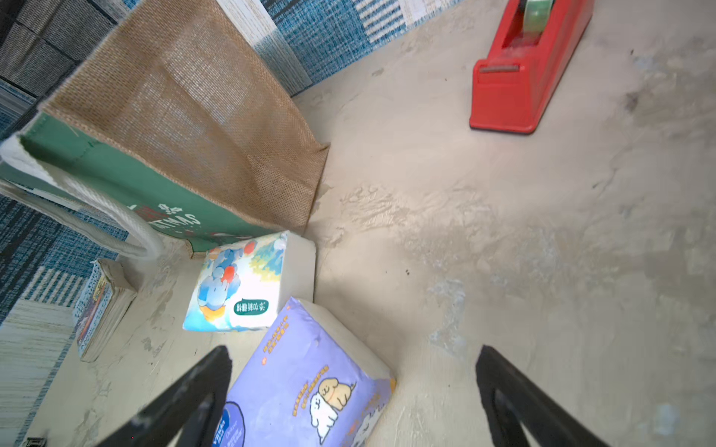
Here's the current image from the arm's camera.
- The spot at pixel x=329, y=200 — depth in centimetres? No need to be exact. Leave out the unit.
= 34
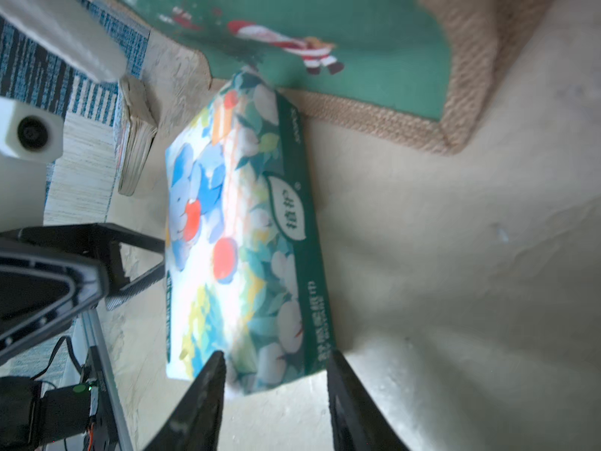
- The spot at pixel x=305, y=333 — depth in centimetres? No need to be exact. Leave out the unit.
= 11
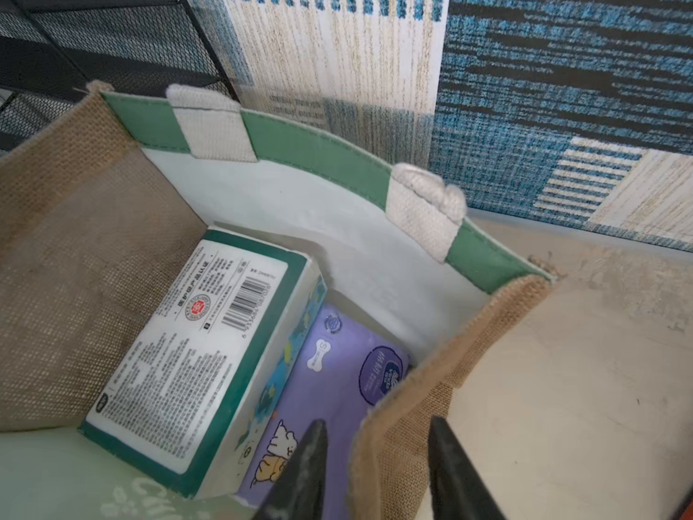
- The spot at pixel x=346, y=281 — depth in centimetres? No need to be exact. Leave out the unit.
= 24
